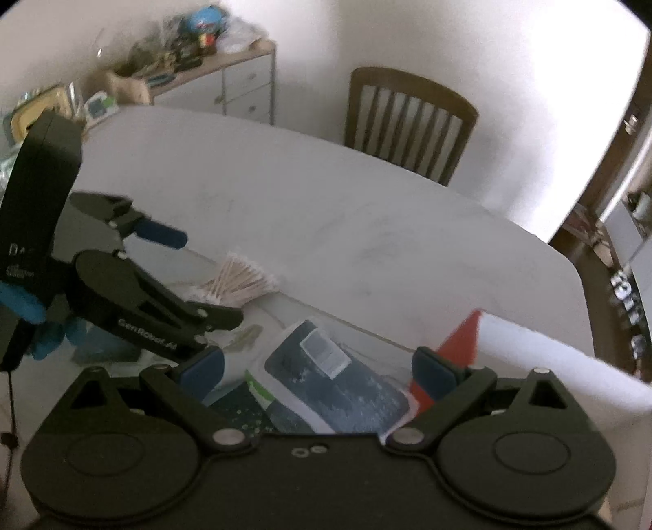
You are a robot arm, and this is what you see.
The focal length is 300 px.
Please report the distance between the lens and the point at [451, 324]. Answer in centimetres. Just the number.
28.7
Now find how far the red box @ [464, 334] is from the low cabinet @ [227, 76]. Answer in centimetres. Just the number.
99.9
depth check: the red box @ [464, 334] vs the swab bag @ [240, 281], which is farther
swab bag
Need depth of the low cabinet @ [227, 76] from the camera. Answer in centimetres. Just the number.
78.8
